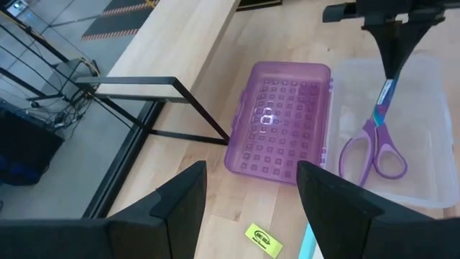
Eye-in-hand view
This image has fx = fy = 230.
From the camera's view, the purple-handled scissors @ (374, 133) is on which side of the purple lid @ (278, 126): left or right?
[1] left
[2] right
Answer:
2
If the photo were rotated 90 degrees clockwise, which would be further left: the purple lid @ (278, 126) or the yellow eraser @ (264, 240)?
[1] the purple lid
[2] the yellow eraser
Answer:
2
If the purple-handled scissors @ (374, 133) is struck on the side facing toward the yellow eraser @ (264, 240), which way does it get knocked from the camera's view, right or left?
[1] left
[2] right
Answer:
2
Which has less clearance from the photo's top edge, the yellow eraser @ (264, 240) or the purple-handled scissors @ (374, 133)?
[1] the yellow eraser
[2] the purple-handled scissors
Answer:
2
